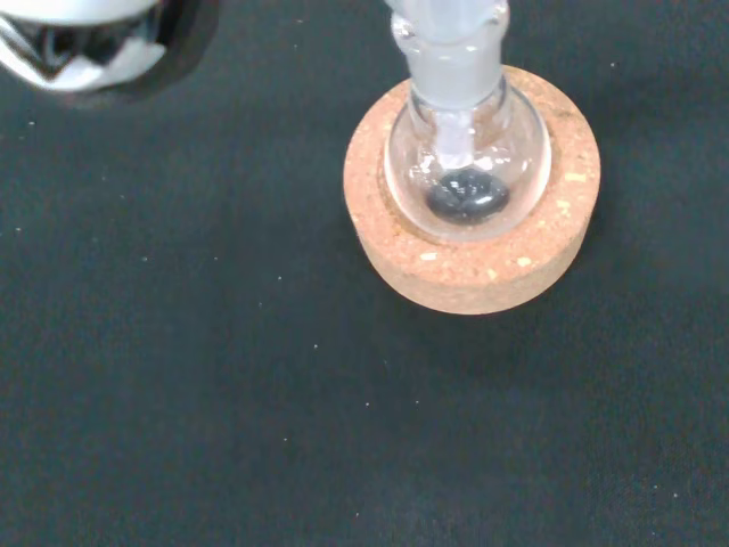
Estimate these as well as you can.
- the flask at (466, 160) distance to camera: 198 mm
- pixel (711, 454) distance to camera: 201 mm
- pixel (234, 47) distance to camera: 281 mm
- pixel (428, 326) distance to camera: 227 mm
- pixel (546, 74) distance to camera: 255 mm
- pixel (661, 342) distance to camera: 214 mm
